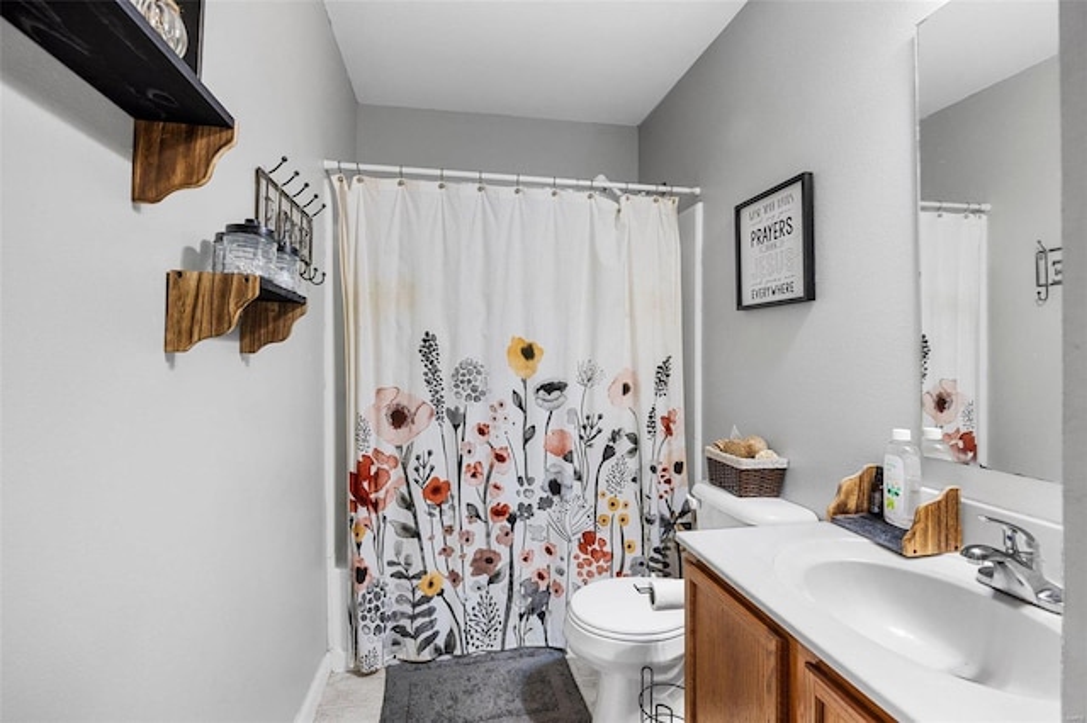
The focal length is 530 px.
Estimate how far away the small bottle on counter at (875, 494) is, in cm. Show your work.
Opposite edges: (876, 465), (876, 517)
True size: about 13.2 cm
Size in pixels = 517 - 465 = 52 px
Depth = focal length * true size / size in pixels = 530 * 13.2 / 52 = 134.5 cm
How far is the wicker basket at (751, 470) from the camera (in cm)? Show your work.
Opposite edges: (706, 468), (784, 481)
True size: about 26.2 cm
Size in pixels = sqrt((784 - 706)^2 + (481 - 468)^2) = 79 px
Depth = focal length * true size / size in pixels = 530 * 26.2 / 79 = 175.8 cm
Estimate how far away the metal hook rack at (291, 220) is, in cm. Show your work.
Opposite edges: (255, 172), (326, 273)
True size: about 36.1 cm
Size in pixels = sqrt((326 - 255)^2 + (273 - 172)^2) = 123 px
Depth = focal length * true size / size in pixels = 530 * 36.1 / 123 = 155.6 cm
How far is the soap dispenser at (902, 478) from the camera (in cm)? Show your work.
Opposite edges: (901, 428), (901, 528)
True size: about 23.6 cm
Size in pixels = 528 - 428 = 100 px
Depth = focal length * true size / size in pixels = 530 * 23.6 / 100 = 125.1 cm
